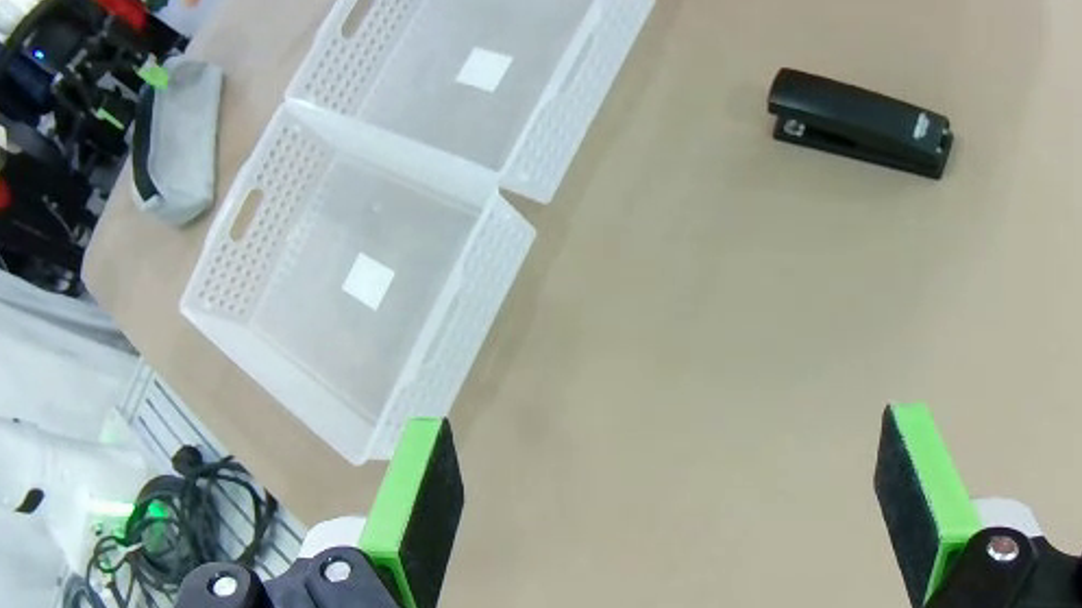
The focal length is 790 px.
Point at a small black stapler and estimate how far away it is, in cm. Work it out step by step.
Pixel: (826, 114)
Opposite edges: (769, 100), (949, 145)
Apparent span = √((949 − 769)² + (145 − 100)²) = 186 px
Real span ≈ 11.5 cm
Depth = focal length × real span ÷ apparent span = 790 × 11.5 ÷ 186 = 48.8 cm
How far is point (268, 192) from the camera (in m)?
0.666
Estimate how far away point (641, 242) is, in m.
0.548
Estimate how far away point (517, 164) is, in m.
0.535
